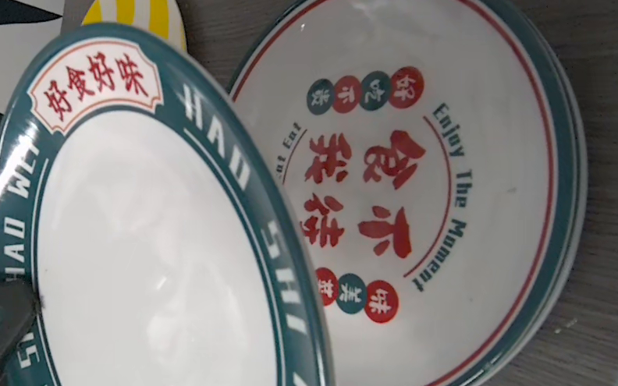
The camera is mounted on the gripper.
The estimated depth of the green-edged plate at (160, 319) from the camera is 17.6 cm.
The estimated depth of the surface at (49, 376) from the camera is 21.3 cm.
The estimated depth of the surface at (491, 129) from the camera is 24.5 cm.
